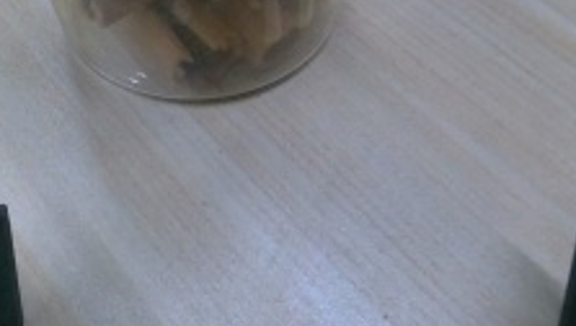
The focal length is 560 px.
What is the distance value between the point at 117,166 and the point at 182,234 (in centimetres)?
2.0

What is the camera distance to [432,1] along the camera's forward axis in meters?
0.137

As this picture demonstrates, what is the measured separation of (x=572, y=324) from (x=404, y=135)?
0.046 meters

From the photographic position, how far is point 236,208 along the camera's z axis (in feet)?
0.348

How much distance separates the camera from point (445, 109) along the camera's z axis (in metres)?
0.121

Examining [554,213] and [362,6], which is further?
[362,6]

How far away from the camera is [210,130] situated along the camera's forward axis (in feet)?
0.375

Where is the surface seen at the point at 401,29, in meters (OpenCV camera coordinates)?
(0.025, -0.030, 0.132)

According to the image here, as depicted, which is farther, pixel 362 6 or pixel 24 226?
pixel 362 6

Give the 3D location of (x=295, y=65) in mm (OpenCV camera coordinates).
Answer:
(1, -20, 121)

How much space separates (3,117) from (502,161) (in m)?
0.102

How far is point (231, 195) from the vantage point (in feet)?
0.352

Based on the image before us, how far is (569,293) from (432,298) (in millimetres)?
22

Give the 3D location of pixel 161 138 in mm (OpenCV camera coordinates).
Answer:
(-26, -5, 112)

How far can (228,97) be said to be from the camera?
11.9cm

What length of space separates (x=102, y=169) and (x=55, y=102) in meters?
0.020

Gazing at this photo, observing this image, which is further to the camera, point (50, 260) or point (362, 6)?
point (362, 6)

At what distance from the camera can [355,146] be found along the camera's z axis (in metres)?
0.115

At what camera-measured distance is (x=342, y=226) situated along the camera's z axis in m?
0.106

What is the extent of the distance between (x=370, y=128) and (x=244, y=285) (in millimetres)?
42

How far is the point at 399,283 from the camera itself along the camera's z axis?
0.101 meters
